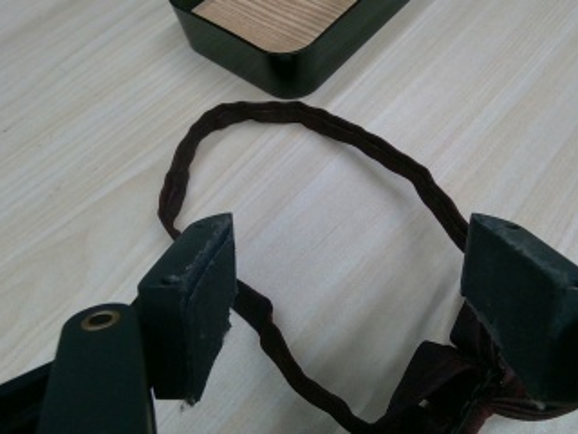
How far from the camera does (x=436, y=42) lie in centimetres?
21.8

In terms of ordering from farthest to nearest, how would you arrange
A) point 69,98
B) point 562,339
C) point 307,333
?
point 69,98 > point 307,333 > point 562,339

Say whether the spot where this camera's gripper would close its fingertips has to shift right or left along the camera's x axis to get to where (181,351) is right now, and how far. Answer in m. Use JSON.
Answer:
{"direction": "left", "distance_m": 0.036}

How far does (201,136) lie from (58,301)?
9.9 cm

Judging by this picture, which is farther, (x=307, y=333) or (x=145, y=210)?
(x=145, y=210)

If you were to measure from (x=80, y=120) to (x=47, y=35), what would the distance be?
8.4 cm

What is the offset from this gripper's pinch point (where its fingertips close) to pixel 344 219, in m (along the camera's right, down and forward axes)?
(0.007, -0.006, 0.062)

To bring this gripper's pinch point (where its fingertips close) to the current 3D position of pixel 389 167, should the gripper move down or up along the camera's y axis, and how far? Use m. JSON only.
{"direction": "up", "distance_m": 0.031}

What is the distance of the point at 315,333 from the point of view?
0.15 meters

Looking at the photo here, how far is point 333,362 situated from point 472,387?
54 mm

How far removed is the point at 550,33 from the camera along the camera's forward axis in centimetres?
21.2

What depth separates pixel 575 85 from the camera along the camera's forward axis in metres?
0.19

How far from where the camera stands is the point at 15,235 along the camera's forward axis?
0.631 ft

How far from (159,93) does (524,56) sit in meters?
0.20

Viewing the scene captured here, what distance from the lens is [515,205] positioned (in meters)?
0.17

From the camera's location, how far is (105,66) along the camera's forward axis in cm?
24.0

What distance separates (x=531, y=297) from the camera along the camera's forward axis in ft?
0.24

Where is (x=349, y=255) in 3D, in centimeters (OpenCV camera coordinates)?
(2.6, 1.7, 16.7)

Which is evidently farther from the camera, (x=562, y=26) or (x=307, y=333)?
(x=562, y=26)

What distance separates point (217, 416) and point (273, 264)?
61mm

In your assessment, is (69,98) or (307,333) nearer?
(307,333)

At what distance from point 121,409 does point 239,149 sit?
16.1 centimetres

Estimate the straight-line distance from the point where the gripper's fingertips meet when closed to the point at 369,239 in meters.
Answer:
0.06

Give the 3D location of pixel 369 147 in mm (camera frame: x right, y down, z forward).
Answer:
(39, -34, 188)

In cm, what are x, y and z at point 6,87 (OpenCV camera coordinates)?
(-16.6, -7.6, 24.2)

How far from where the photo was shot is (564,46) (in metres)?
0.21

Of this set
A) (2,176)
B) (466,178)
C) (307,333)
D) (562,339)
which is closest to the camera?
(562,339)
